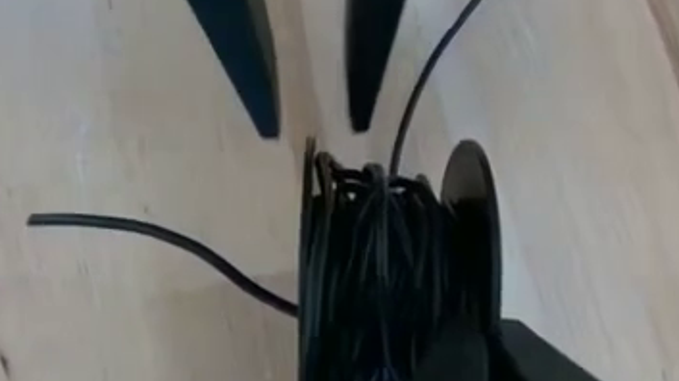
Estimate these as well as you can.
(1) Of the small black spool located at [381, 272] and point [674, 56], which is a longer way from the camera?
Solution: point [674, 56]
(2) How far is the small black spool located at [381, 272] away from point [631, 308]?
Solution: 9 centimetres
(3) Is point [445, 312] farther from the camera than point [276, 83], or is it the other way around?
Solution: point [276, 83]
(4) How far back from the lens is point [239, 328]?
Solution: 16 centimetres
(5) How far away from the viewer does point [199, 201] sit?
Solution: 17 centimetres
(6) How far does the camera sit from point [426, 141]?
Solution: 17 centimetres
